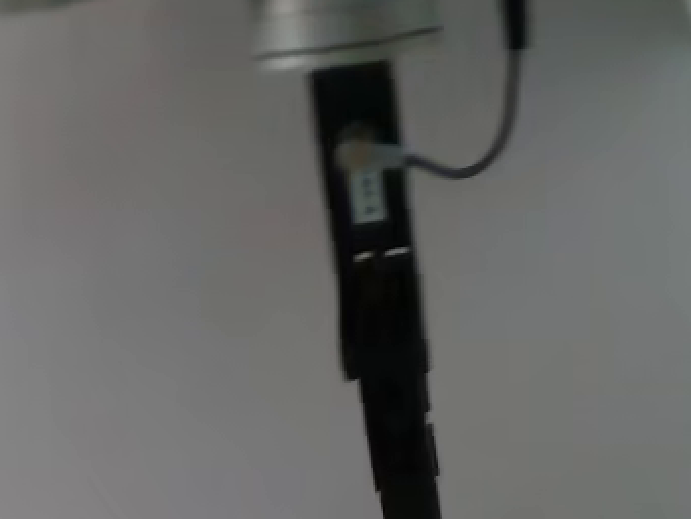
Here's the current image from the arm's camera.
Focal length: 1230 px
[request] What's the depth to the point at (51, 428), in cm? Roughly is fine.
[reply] 55
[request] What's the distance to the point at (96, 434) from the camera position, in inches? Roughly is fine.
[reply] 22
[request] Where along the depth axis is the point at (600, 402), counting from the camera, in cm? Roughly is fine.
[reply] 51
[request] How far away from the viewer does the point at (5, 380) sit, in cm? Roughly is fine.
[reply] 56
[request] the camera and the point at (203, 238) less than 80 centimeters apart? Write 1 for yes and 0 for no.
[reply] 1
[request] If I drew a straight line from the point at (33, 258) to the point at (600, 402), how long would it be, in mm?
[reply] 269
